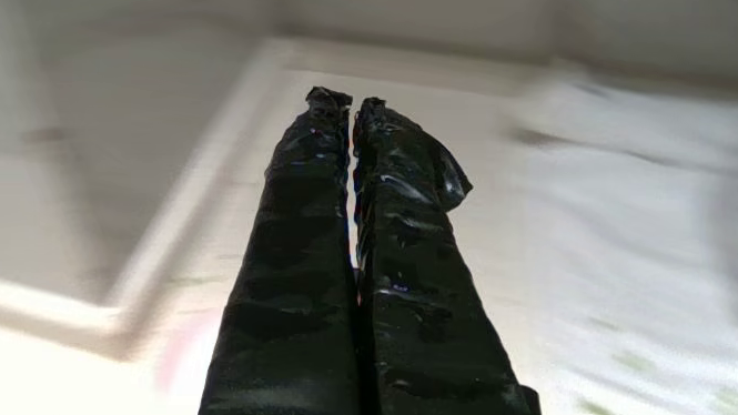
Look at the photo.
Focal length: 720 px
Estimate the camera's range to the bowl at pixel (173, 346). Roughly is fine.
21 inches
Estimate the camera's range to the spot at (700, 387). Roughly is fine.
21 inches
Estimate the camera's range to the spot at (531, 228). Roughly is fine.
25 inches
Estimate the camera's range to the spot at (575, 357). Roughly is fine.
22 inches
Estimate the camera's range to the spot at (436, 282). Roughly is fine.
4 inches
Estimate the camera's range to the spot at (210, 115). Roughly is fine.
26 inches
